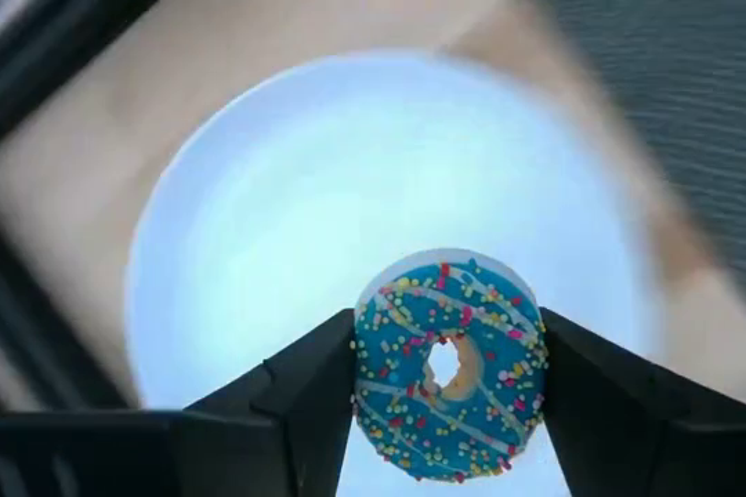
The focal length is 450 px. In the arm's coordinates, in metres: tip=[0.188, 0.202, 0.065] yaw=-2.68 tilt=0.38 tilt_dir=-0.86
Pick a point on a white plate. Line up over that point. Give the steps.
White plate: at (390, 153)
Where the gripper would land: (448, 331)
Error right in the image: about -0.021 m
Error up in the image: about 0.056 m
Image right, in the arm's axes = (cos(yaw), sin(yaw)) = (cos(-2.68), sin(-2.68)) = (-0.895, -0.445)
Image up, in the arm's axes = (-sin(yaw), cos(yaw)) = (0.445, -0.895)
Move = error right * image right + error up * image up = -0.021 * (-0.895, -0.445) + 0.056 * (0.445, -0.895) = (0.044, -0.041) m
Goal = tip + move = (0.188, 0.202) + (0.044, -0.041) = (0.232, 0.161) m
Distance to move = sqrt(0.044^2 + (-0.041)^2) = 0.060 m
Lined up before moving (within 0.02 m)? 0.060 >= 0.02, so no
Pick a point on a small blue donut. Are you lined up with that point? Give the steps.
Small blue donut: at (448, 297)
Where the gripper would land: (448, 331)
Error right in the image: about 0.000 m
Error up in the image: about 0.010 m
Image right, in the arm's axes = (cos(yaw), sin(yaw)) = (cos(-2.68), sin(-2.68)) = (-0.895, -0.445)
Image up, in the arm's axes = (-sin(yaw), cos(yaw)) = (0.445, -0.895)
Move = error right * image right + error up * image up = 0.000 * (-0.895, -0.445) + 0.010 * (0.445, -0.895) = (0.004, -0.009) m
Goal = tip + move = (0.188, 0.202) + (0.004, -0.009) = (0.192, 0.193) m
Distance to move = sqrt(0.004^2 + (-0.009)^2) = 0.010 m
Lined up (within 0.02 m)? 0.010 < 0.02, so yes
